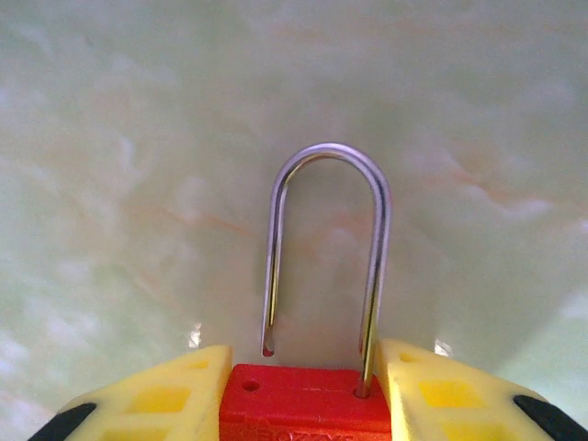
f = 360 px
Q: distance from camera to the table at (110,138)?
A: 92 millimetres
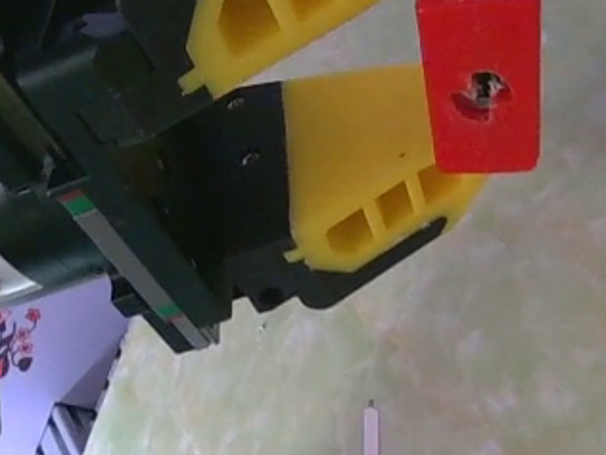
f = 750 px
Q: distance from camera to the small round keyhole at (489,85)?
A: 136 millimetres
